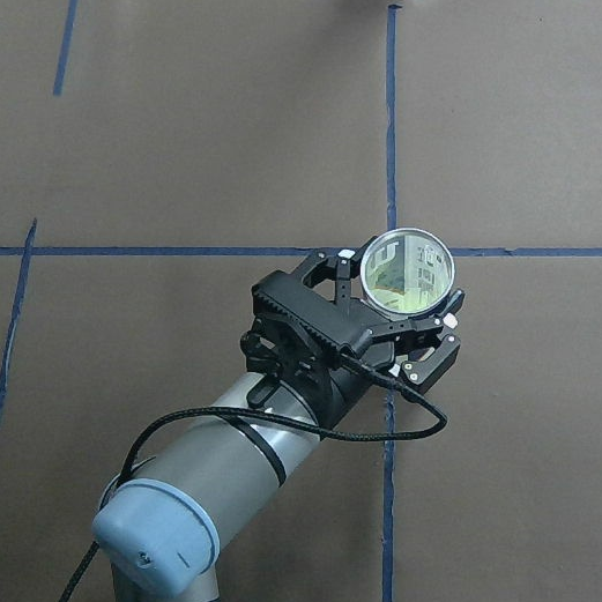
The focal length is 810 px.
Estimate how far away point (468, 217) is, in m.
0.910
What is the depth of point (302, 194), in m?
0.925
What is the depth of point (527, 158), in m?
0.942
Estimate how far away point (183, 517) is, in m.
0.505
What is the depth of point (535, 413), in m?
0.832
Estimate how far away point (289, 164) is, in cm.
93.6
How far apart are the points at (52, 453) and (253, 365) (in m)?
0.359
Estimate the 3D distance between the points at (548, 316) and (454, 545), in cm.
26.5
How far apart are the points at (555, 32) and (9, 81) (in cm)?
66.9
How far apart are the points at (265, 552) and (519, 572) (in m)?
0.246
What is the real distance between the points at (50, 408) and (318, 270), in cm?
35.5
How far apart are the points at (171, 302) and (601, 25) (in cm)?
62.8
